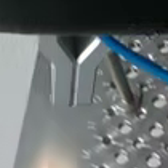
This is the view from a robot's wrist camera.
### In terms of depth, which comes first from the camera: pixel [117, 63] or pixel [127, 125]?
pixel [117, 63]

### What is the depth value of the thin post at [125, 85]?
30 centimeters

### What's the camera's distance to pixel [75, 156]?
32 centimeters

### What's the range from the camera to pixel [98, 111]?
33 centimeters

### How far away does pixel [101, 162] sit from the point where this was shot?
32 centimeters

### Is the gap between the camera and pixel [141, 138] smaller than 78 centimeters?
yes

### From this vantage point, how far off is pixel [32, 122]?
34 centimeters

